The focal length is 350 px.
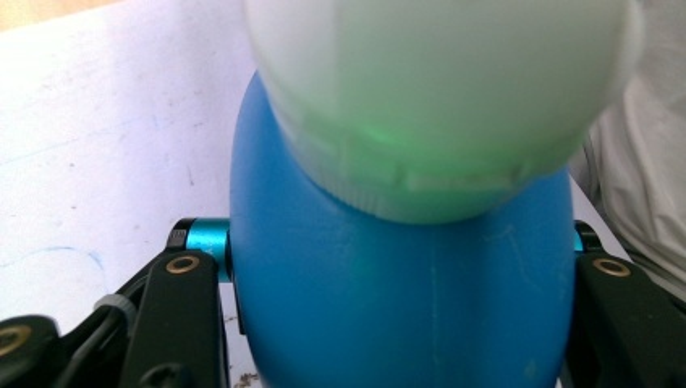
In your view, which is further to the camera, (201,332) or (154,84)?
(154,84)

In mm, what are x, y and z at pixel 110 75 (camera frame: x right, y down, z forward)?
(-175, -90, 262)

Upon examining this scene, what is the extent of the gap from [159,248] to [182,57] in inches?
5.86

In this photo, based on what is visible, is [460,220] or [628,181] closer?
[460,220]

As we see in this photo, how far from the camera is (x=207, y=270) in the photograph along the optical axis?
74 millimetres

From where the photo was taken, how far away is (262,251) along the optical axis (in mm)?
72

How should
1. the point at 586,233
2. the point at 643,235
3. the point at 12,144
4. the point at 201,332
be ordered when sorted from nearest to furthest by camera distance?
1. the point at 201,332
2. the point at 586,233
3. the point at 12,144
4. the point at 643,235

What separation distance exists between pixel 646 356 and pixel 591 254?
30mm

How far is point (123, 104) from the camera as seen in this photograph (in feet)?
0.83

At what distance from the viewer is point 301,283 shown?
0.07m

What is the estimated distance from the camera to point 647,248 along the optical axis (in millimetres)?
328

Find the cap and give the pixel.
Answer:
(437, 97)

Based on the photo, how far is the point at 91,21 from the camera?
0.923ft

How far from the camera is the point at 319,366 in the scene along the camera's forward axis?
0.06m

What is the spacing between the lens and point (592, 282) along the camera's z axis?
0.229 feet

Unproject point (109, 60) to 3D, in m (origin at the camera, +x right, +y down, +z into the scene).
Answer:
(-0.180, -0.103, 0.267)

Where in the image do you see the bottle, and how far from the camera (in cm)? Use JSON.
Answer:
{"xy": [397, 316], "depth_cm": 6.1}

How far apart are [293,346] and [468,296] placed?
33 mm

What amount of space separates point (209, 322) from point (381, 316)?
30 mm
